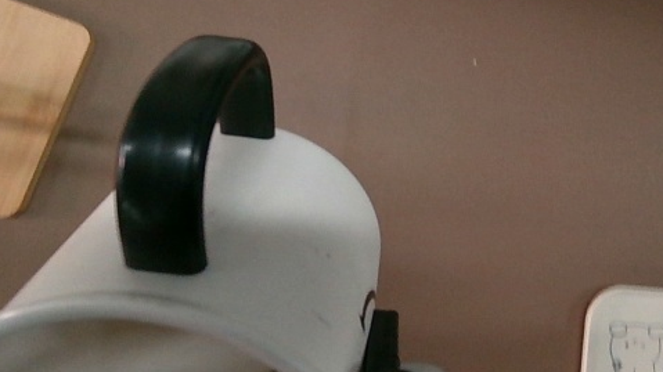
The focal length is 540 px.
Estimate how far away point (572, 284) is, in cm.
49.6
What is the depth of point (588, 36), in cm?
51.6
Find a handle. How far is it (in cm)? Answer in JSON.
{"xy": [213, 79], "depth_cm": 10.5}
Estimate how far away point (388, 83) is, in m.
0.476
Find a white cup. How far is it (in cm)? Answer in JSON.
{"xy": [98, 340], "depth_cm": 15.1}
